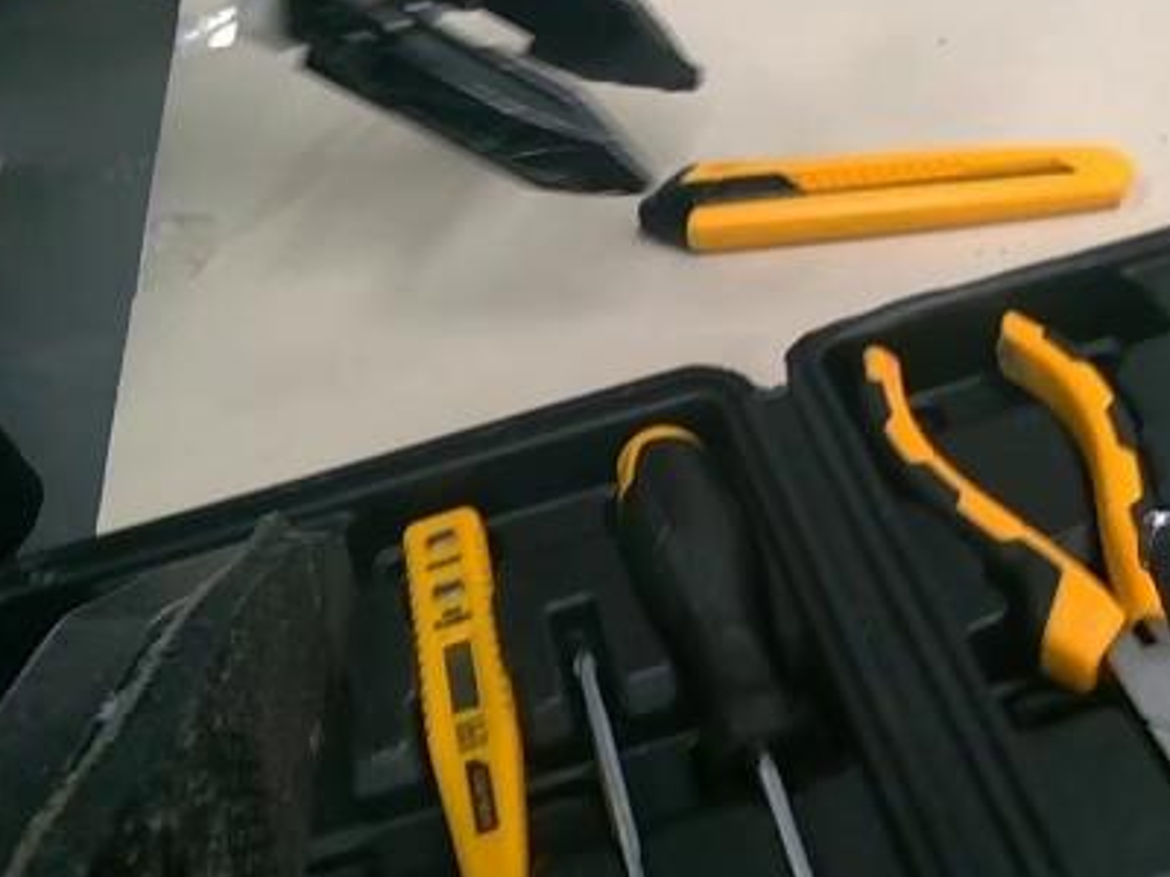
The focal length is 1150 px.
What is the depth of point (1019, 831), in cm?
18.6
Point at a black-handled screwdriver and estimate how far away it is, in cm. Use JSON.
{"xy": [691, 551], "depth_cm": 23.3}
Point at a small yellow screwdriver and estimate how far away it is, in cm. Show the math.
Position in the image: (472, 723)
Endpoints: (445, 818), (526, 804)
Span in the image = √((526 − 445)² + (818 − 804)²) = 82 px
True span ≈ 1.5 cm
Distance from the camera = focal length × true span ÷ span in the image = 1150 × 1.5 ÷ 82 = 21.0 cm
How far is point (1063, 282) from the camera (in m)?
0.27
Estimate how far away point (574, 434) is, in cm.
26.5
